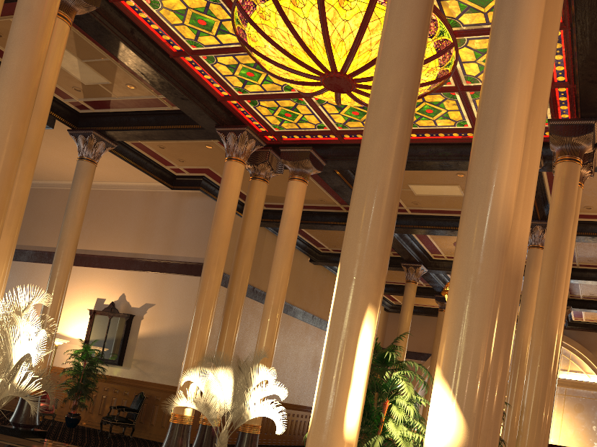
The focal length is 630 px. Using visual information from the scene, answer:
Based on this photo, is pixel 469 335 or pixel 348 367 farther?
pixel 348 367

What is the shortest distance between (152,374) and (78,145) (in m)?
5.48

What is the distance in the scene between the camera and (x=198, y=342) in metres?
10.5

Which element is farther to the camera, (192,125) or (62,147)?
(62,147)

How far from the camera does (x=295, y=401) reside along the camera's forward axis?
19.9m

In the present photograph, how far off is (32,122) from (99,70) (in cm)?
375

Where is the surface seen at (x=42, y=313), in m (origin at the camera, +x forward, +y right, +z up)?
(12.21, -4.75, -1.72)

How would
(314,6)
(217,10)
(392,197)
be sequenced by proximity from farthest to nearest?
(217,10)
(314,6)
(392,197)

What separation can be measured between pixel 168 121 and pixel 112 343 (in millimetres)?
6401

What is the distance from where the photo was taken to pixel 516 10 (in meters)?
4.42

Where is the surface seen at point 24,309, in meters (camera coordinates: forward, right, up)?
(7.27, -3.01, -0.97)

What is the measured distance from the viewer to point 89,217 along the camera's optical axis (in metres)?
17.7

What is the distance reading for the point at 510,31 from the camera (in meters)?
4.38

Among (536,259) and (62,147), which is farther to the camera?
(62,147)

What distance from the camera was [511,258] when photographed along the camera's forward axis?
15.4 ft

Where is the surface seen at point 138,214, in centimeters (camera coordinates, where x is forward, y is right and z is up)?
(1692, -408, 18)

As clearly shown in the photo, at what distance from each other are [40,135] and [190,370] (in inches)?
173

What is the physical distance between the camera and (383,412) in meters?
4.66

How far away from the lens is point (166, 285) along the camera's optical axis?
51.8ft

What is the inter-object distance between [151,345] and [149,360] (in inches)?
14.6

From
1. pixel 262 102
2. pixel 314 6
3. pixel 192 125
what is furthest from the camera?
pixel 192 125

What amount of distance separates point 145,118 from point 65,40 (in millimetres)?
4291

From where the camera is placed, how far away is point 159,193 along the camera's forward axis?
16814mm
